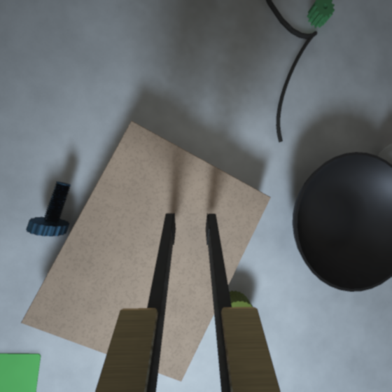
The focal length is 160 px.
How far should the end effector advance along its axis to be level with the gear in mm? Answer in a sentence.
Projected onto the approach axis, the distance from the fingertips to the gear comes to 176 millimeters.
How distant is the bowl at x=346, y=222 from the gripper fingertips in mm? Answer in a sentence.
The distance separating the bowl from the fingertips is 205 millimeters.
How far does the gear sit to either side of the jaws in mm? Answer in a sentence.
The side-to-side move that centers the gripper on the gear is 154 millimeters to the right.
